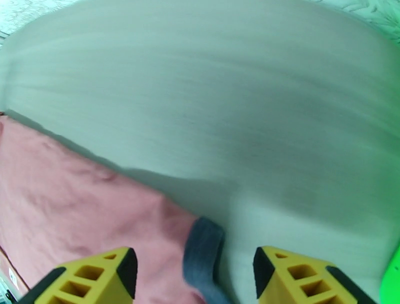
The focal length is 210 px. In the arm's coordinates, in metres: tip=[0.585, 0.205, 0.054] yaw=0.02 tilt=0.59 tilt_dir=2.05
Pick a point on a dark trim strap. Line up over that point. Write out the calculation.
Dark trim strap: at (202, 247)
Going straight down, the gripper lands at: (218, 236)
Offset right in the picture ≈ -0.009 m
Offset up in the picture ≈ -0.008 m
Picture right, in the arm's axes = (cos(yaw), sin(yaw)) = (cos(0.02), sin(0.02)) = (1.000, 0.020)
Picture up, in the arm's axes = (-sin(yaw), cos(yaw)) = (-0.020, 1.000)
Move = offset right × picture right + offset up × picture up = -0.009 × (1.000, 0.020) + (-0.008) × (-0.020, 1.000) = (-0.009, -0.008) m
Target = tip + move = (0.585, 0.205) + (-0.009, -0.008) = (0.576, 0.197) m
Distance to move = √((-0.009)² + (-0.008)²) = 0.012 m
Lined up to begin with (within 0.02 m)? 0.012 < 0.02, so yes
